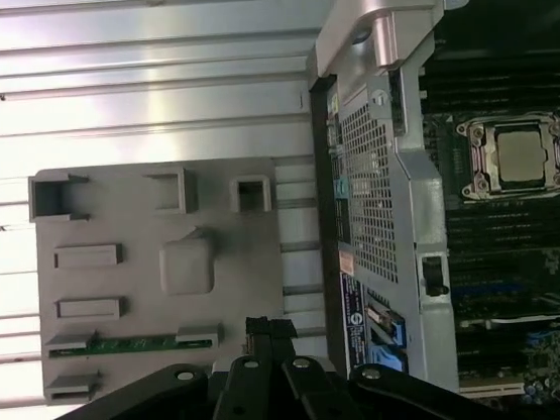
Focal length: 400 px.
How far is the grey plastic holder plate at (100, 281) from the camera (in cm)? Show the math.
Real size: about 21.6 cm
Edges: (40, 287), (281, 270)
Apparent size = sqrt((281 - 40)^2 + (287 - 270)^2) = 242 px
Distance from the camera = focal length * real size / apparent size = 400 * 21.6 / 242 = 35.7 cm
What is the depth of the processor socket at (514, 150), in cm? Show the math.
Real size: about 7.2 cm
Edges: (511, 116), (518, 196)
Apparent size = sqrt((518 - 511)^2 + (196 - 116)^2) = 80 px
Distance from the camera = focal length * real size / apparent size = 400 * 7.2 / 80 = 36.0 cm
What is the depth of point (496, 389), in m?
0.335
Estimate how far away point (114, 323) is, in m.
0.353
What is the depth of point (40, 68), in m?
0.368
